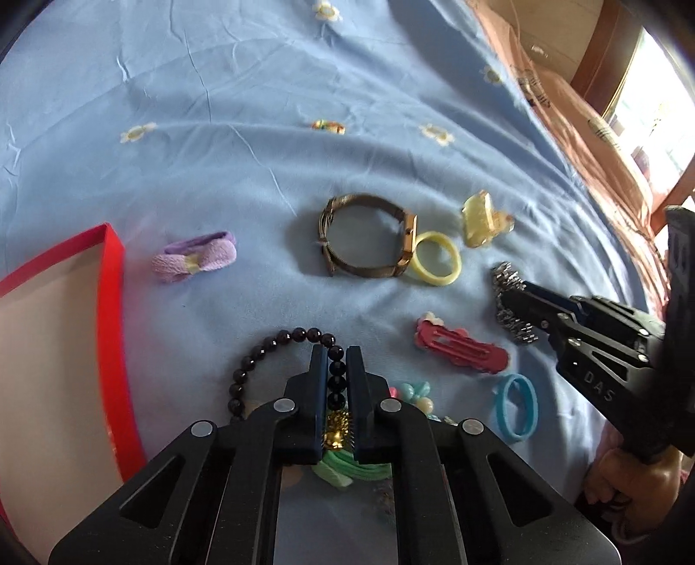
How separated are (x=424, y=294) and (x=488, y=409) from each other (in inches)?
3.09

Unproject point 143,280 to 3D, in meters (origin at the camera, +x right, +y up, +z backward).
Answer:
(-0.115, 0.003, -0.132)

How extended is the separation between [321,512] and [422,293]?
0.131m

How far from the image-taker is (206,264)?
0.419ft

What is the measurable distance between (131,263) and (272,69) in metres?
0.292

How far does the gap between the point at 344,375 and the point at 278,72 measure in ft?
1.149

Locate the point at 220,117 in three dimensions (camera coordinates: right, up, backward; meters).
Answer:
(-0.115, 0.170, -0.213)

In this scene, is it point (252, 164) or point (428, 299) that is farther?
point (252, 164)

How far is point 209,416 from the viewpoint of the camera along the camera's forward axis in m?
0.107

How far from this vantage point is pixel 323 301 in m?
0.144

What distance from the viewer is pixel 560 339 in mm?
113

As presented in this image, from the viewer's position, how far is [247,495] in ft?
0.139

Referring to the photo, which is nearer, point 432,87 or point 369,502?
point 369,502

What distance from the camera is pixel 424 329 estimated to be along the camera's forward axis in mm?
134

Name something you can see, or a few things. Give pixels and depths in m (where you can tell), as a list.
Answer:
- window (652,104)
- red box (111,304): 0.107 m

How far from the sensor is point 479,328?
0.480 feet

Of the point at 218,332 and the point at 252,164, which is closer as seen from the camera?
the point at 218,332

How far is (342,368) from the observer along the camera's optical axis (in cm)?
11.8
